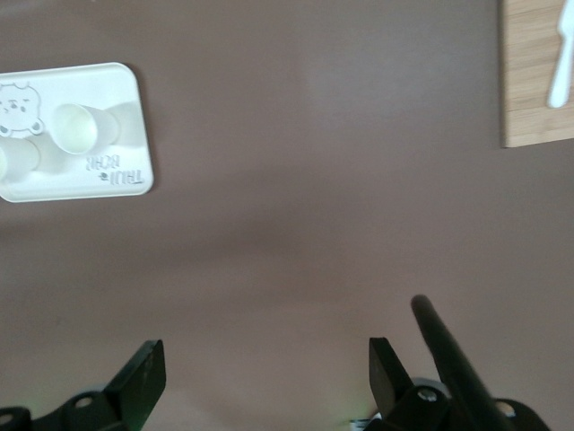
Which one is farther, camera-wise: the spot at pixel (120, 366) or the spot at pixel (403, 167)?
=> the spot at pixel (120, 366)
I'm trying to tell which is farther from the camera, the spot at pixel (126, 338) or the spot at pixel (477, 49).
=> the spot at pixel (126, 338)
I want to know how far the spot at pixel (152, 87) is from the camera. Use cm. Round it.
=> about 58cm
Can you tell how far the spot at pixel (542, 337) is from the camera? Use cm. Round it.
=> about 62cm
